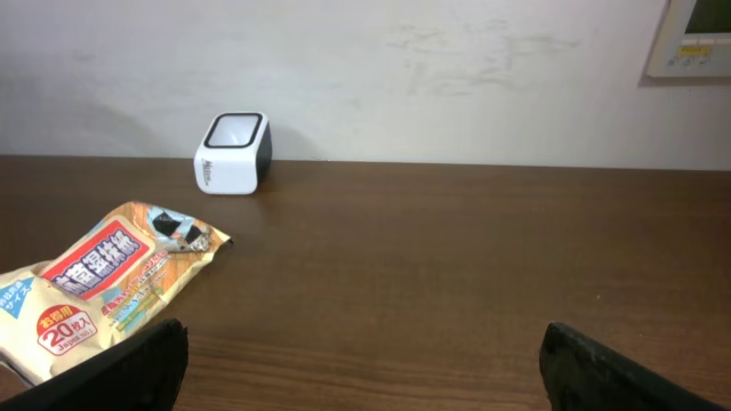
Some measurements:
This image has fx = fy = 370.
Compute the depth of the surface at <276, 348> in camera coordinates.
Roughly 30 cm from the viewpoint.
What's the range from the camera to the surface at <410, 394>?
Maybe 26 cm.
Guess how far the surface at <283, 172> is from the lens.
About 60 cm.
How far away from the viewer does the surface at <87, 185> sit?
It's roughly 58 cm from the lens.
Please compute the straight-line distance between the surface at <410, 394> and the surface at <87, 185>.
It's about 59 cm.
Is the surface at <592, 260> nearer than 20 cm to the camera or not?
no
